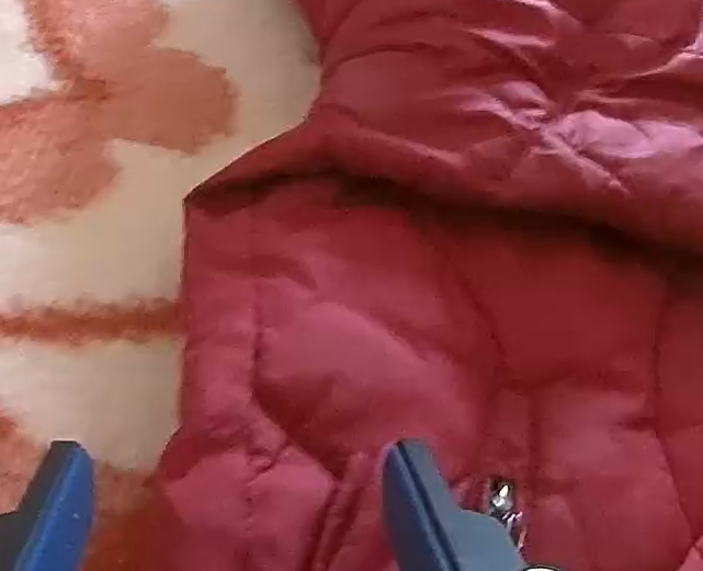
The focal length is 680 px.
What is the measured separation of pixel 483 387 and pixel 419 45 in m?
0.106

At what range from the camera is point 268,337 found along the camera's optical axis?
0.163 metres

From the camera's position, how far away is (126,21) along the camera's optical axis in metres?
0.255

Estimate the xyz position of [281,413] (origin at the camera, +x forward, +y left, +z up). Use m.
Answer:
(0.152, 0.016, -0.029)

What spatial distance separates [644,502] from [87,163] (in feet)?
0.678

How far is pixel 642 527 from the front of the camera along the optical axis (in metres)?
0.174

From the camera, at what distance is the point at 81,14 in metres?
0.249

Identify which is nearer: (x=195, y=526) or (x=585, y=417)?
(x=195, y=526)

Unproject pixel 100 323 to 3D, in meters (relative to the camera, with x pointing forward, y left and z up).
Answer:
(0.184, 0.072, -0.011)

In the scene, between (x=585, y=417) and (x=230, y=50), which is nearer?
(x=585, y=417)

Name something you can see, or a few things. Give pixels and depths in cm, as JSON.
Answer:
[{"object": "dark red quilted puffer jacket", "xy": [545, 267], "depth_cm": 20.9}]

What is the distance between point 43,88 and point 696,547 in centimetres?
27.2

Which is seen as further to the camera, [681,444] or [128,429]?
[681,444]

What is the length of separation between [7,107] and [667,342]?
0.245 m

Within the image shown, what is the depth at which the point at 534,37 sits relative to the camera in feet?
0.708

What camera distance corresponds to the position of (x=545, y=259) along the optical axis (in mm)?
210

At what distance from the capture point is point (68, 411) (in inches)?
6.55

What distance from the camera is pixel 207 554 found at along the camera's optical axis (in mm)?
128
